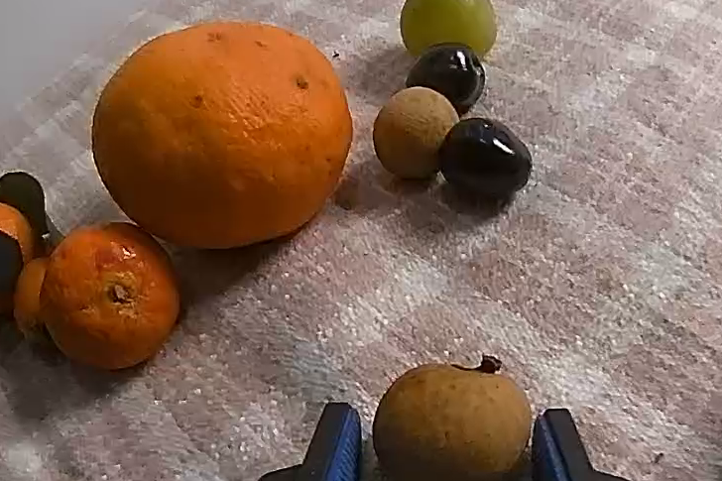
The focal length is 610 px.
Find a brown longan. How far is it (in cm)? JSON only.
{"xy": [452, 429], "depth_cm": 11.0}
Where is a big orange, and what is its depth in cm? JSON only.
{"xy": [221, 134], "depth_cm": 13.6}
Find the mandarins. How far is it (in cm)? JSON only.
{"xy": [110, 309], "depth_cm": 13.6}
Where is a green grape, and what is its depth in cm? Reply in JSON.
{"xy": [447, 15], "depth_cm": 19.6}
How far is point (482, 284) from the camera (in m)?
0.156
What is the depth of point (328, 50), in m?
0.227
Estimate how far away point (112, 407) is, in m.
0.146
